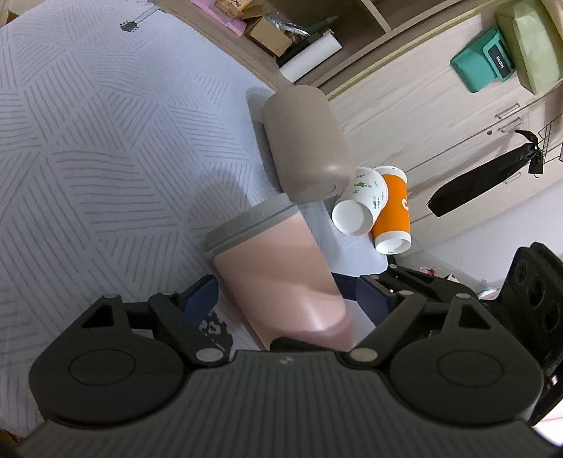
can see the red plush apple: No
beige cup (x, y): (306, 141)
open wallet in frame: No
